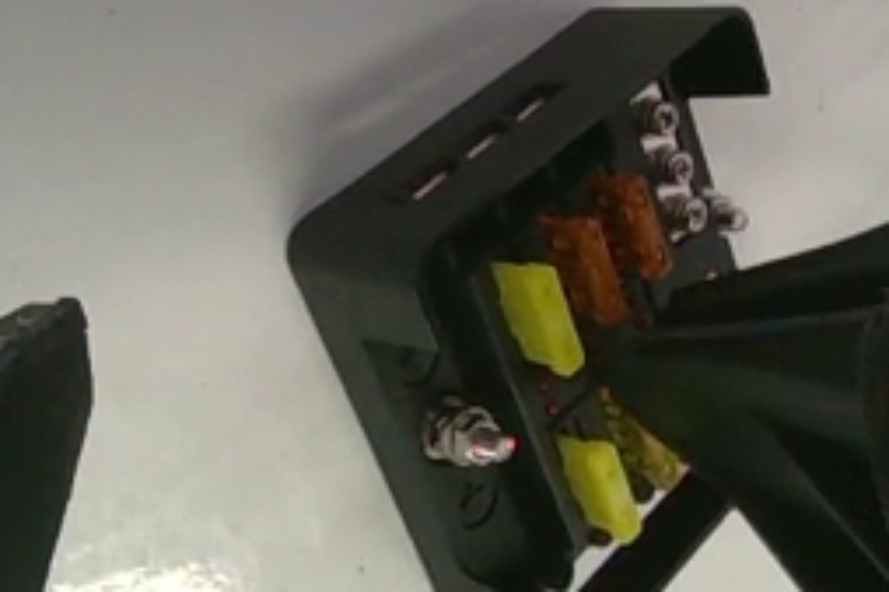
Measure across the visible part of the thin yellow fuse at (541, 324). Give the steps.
Physical size ≈ 1.9 cm
Edges: (521, 263), (558, 372)
Apparent size = √((558 - 521)² + (372 - 263)²) = 115 px
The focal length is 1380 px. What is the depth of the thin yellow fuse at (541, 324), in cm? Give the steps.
Depth = focal length × physical size / apparent size = 1380 × 1.9 / 115 = 22.8 cm
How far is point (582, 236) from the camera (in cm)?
21.6
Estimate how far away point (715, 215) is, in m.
0.249
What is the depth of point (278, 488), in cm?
22.2
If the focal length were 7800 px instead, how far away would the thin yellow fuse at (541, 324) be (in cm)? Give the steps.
Depth = focal length × physical size / apparent size = 7800 × 1.9 / 115 = 128.9 cm
